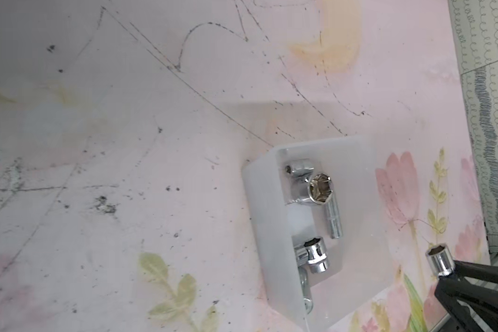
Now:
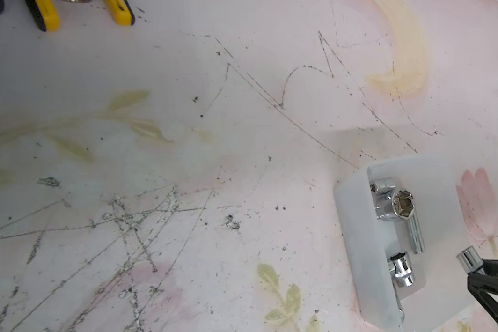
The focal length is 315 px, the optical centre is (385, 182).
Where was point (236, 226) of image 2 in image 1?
[111, 209]
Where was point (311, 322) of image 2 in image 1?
[208, 314]
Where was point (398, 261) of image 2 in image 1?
[312, 247]
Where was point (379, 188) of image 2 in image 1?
[295, 170]
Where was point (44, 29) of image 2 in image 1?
out of view
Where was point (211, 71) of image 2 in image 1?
[77, 14]
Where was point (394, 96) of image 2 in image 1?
[320, 70]
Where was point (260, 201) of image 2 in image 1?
[146, 180]
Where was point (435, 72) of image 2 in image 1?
[367, 48]
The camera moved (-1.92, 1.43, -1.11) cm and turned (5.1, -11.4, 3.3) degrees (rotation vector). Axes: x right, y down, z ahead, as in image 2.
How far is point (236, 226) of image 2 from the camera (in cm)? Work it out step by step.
Match in image 1: (111, 209)
Lens distortion: small
Without the rotation = (111, 209) rotated by (-5.1, 11.4, -3.3) degrees = (206, 244)
Disparity in x = 206 - 236 = -30 px
Pixels from centre = 206 - 385 = -179 px
Depth = (focal length * move right - pixels from centre * move ahead) / disparity = (315 * (-1.92) - (-179) * (-1.11)) / (-30) = (-604.8 - 198.69) / (-30) = -803.49 / (-30) = 26.8 cm
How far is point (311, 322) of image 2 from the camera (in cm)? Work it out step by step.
Match in image 1: (208, 314)
Lens distortion: small, but non-square pixels can throw off triangulation
Estimated depth: about 28.4 cm
